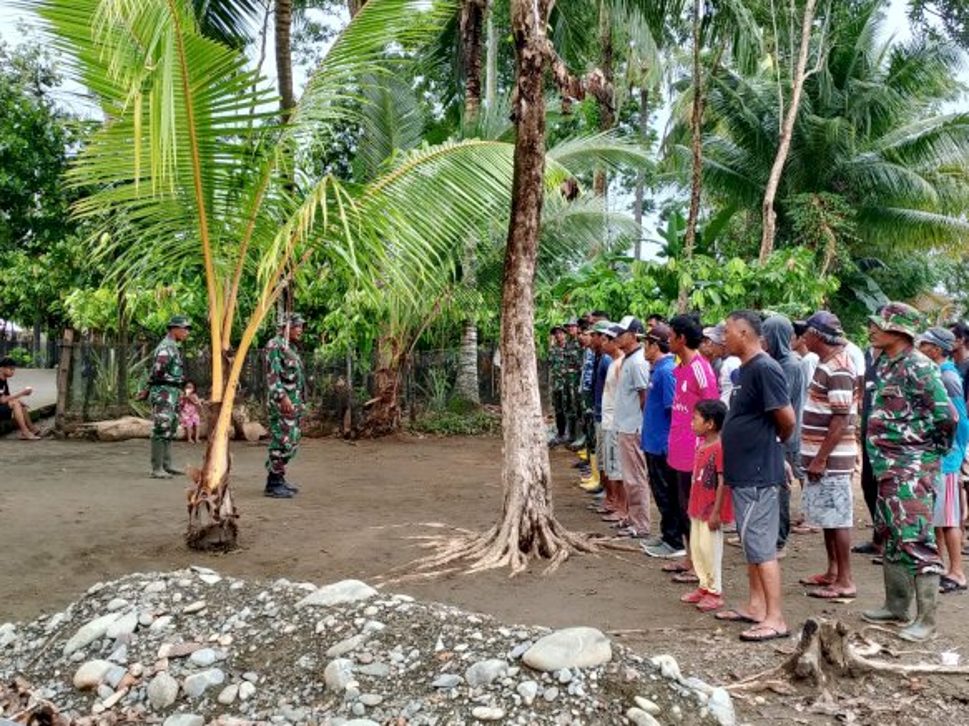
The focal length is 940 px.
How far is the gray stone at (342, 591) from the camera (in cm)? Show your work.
Edge pixels: (297, 603), (377, 591)
Physical span ≈ 38.0 cm
Apparent span = √((377 − 297)² + (603 − 591)²) = 81 px
Depth = focal length × physical span ÷ apparent span = 940 × 38.0 ÷ 81 = 441.0 cm
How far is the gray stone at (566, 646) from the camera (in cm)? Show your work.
Edge pixels: (522, 655), (611, 645)
Physical span ≈ 35.0 cm
Apparent span = √((611 − 522)² + (655 − 645)²) = 90 px
Depth = focal length × physical span ÷ apparent span = 940 × 35.0 ÷ 90 = 365.6 cm
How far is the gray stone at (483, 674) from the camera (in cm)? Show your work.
Edge pixels: (464, 676), (508, 668)
Physical span ≈ 17.2 cm
Apparent span = √((508 − 464)² + (676 − 668)²) = 45 px
Depth = focal length × physical span ÷ apparent span = 940 × 17.2 ÷ 45 = 359.3 cm
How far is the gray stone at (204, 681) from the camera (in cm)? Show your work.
Edge pixels: (183, 690), (225, 673)
Physical span ≈ 18.7 cm
Apparent span = √((225 − 183)² + (690 − 673)²) = 45 px
Depth = focal length × physical span ÷ apparent span = 940 × 18.7 ÷ 45 = 390.6 cm
